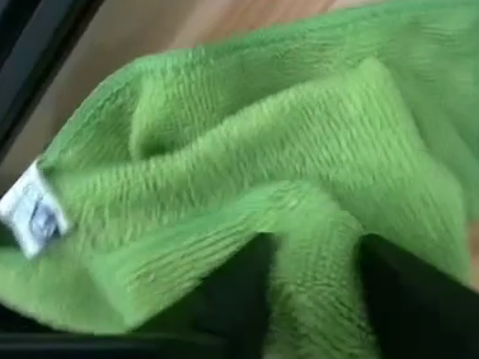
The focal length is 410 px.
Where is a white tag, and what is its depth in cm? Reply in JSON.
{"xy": [29, 211], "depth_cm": 11.8}
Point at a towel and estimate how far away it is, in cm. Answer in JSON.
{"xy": [300, 131], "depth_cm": 11.2}
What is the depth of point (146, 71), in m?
0.11
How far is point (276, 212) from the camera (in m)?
0.10
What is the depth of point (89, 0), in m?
0.12
